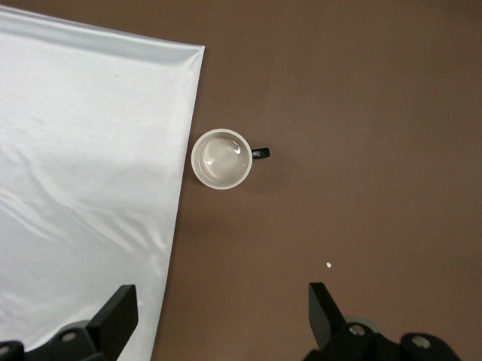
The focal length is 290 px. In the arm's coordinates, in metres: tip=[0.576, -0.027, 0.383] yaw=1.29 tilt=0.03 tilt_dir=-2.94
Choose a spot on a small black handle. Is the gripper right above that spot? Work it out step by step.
Small black handle: at (263, 152)
Where the gripper would land: (238, 195)
Offset right in the picture ≈ 0.044 m
Offset up in the picture ≈ 0.079 m
Picture right, in the arm's axes = (cos(yaw), sin(yaw)) = (cos(1.29), sin(1.29)) = (0.277, 0.961)
Picture up, in the arm's axes = (-sin(yaw), cos(yaw)) = (-0.961, 0.277)
Move = offset right · picture right + offset up · picture up = 0.044 · (0.277, 0.961) + 0.079 · (-0.961, 0.277) = (-0.064, 0.064) m
Goal = tip + move = (0.576, -0.027) + (-0.064, 0.064) = (0.512, 0.037) m
Distance to move = √((-0.064)² + 0.064²) = 0.091 m
Lined up (within 0.02 m)? 0.091 ≥ 0.02, so no
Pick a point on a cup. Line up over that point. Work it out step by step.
Cup: at (223, 156)
Where the gripper would land: (238, 195)
Offset right in the picture ≈ -0.027 m
Offset up in the picture ≈ 0.075 m
Picture right, in the arm's axes = (cos(yaw), sin(yaw)) = (cos(1.29), sin(1.29)) = (0.277, 0.961)
Picture up, in the arm's axes = (-sin(yaw), cos(yaw)) = (-0.961, 0.277)
Move = offset right · picture right + offset up · picture up = -0.027 · (0.277, 0.961) + 0.075 · (-0.961, 0.277) = (-0.080, -0.005) m
Goal = tip + move = (0.576, -0.027) + (-0.080, -0.005) = (0.496, -0.032) m
Distance to move = √((-0.080)² + (-0.005)²) = 0.080 m
Already lined up (within 0.02 m)? 0.080 ≥ 0.02, so no
